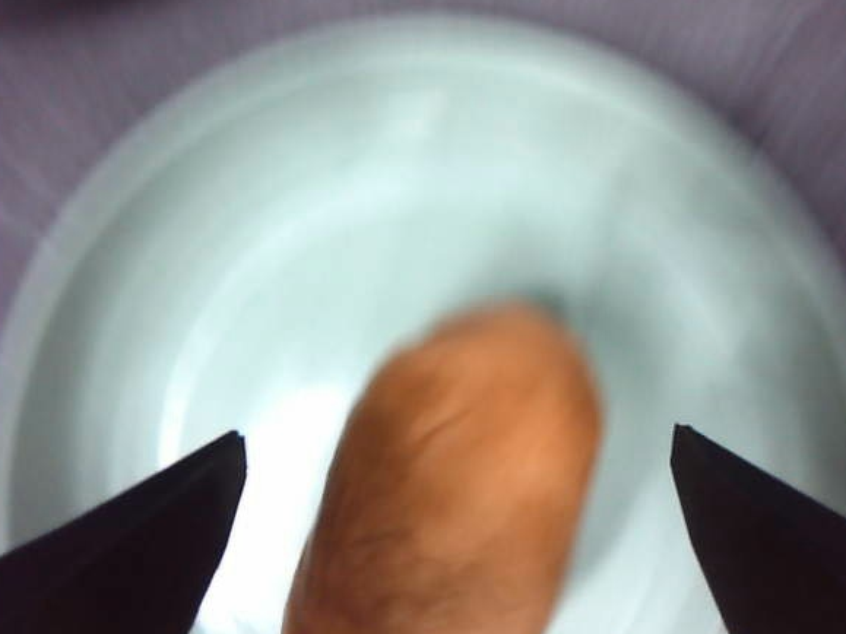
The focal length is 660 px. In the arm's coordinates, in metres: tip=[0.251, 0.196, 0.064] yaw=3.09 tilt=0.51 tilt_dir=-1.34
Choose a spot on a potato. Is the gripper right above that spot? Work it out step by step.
Potato: at (452, 493)
Going straight down, the gripper lands at: (464, 451)
Gap right in the image ≈ 0.001 m
Gap up in the image ≈ -0.004 m
Image right, in the arm's axes = (cos(yaw), sin(yaw)) = (cos(3.09), sin(3.09)) = (-0.999, 0.052)
Image up, in the arm's axes = (-sin(yaw), cos(yaw)) = (-0.052, -0.999)
Move = gap right · image right + gap up · image up = 0.001 · (-0.999, 0.052) + (-0.004) · (-0.052, -0.999) = (-0.001, 0.004) m
New position = tip + move = (0.251, 0.196) + (-0.001, 0.004) = (0.250, 0.200) m
Distance to move = √((-0.001)² + 0.004²) = 0.004 m
Lined up (within 0.02 m)? 0.004 < 0.02, so yes
